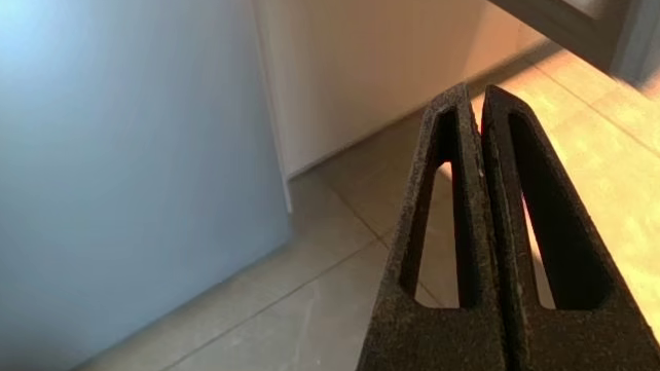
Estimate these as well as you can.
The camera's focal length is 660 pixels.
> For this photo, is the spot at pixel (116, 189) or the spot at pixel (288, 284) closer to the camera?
the spot at pixel (116, 189)
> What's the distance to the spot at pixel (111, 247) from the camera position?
~38.9 inches
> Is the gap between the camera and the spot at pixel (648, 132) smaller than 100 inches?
yep
